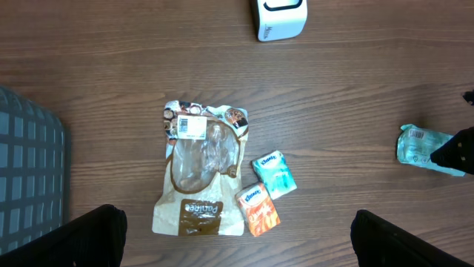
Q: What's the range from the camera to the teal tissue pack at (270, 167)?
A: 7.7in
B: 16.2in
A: B
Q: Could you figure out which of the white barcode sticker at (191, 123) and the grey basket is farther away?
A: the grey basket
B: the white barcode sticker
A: B
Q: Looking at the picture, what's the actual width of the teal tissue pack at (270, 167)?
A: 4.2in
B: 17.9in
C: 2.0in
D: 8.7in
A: C
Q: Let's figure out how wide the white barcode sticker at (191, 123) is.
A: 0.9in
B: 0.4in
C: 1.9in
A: C
